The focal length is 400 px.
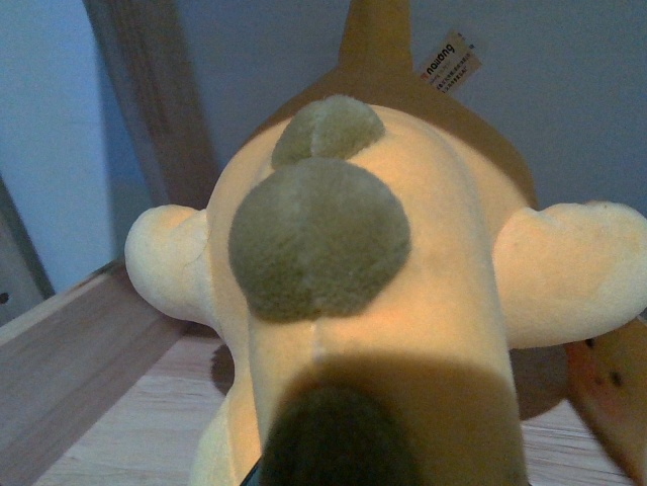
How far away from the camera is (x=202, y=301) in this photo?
0.139 meters

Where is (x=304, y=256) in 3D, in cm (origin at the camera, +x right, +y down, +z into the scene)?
(-0.3, 0.1, 6.2)

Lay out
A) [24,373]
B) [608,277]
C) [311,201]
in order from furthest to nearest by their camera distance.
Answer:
1. [24,373]
2. [608,277]
3. [311,201]

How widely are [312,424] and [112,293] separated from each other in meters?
0.216

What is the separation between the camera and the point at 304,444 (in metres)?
0.061

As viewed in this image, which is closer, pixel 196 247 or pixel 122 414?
pixel 196 247

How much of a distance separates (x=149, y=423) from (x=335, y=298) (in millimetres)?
207

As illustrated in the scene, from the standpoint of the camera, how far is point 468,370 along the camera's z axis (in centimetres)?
7.0

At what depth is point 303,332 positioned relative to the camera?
0.066 metres

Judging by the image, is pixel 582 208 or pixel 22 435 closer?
pixel 582 208

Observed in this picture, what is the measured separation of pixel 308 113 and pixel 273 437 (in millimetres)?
59

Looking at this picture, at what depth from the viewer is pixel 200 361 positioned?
0.264 meters

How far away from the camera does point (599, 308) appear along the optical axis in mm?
115

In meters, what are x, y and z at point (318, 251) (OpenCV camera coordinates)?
(-0.001, 0.001, 0.062)

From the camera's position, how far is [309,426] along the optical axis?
62mm

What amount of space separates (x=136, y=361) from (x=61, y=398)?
4.8 cm

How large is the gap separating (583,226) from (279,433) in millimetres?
107

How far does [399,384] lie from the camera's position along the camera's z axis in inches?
2.57

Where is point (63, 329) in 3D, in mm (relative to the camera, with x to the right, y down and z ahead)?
(-138, 43, 212)

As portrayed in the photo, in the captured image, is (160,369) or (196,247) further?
(160,369)

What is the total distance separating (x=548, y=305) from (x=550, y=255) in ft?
0.047

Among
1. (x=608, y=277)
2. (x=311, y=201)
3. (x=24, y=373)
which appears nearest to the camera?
(x=311, y=201)

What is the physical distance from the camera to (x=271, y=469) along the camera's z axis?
0.063 metres
